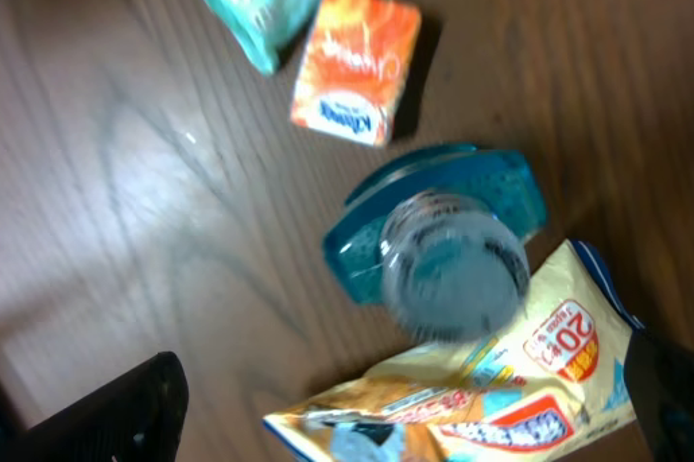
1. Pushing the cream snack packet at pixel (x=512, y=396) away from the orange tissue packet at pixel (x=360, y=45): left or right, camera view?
right
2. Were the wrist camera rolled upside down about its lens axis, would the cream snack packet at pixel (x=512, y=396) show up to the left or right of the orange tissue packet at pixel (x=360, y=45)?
left
